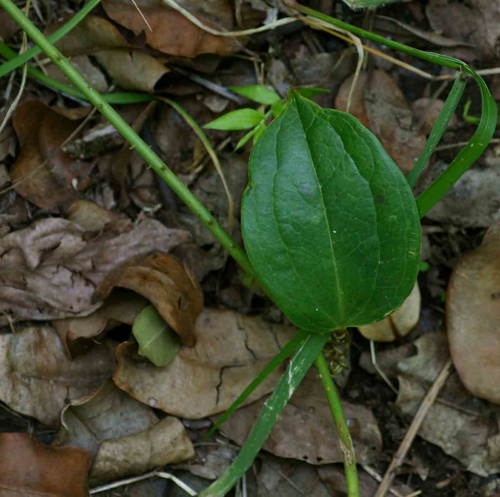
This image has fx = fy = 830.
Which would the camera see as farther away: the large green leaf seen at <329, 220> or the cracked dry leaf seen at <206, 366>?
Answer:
the cracked dry leaf
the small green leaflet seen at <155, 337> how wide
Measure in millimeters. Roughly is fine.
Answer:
15 mm
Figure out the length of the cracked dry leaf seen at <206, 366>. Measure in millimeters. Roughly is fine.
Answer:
72 mm
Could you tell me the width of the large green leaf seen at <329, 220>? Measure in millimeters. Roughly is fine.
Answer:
60 mm
